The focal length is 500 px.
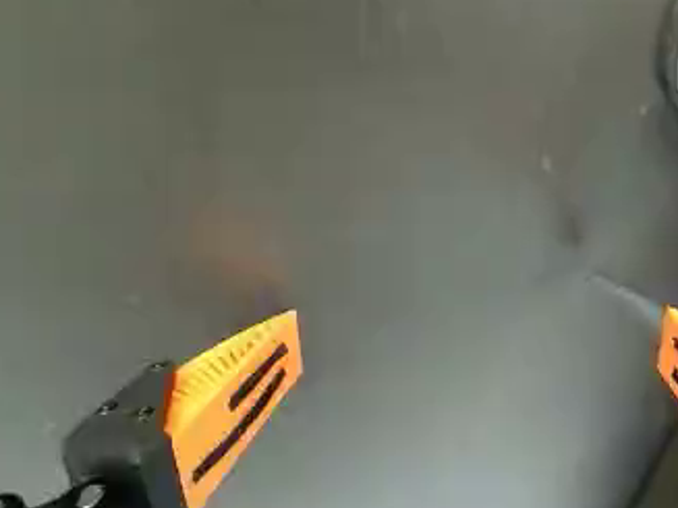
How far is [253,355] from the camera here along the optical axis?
0.560ft

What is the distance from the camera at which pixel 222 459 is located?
16.0 cm

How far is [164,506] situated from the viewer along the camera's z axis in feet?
0.44

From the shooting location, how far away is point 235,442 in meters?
0.17
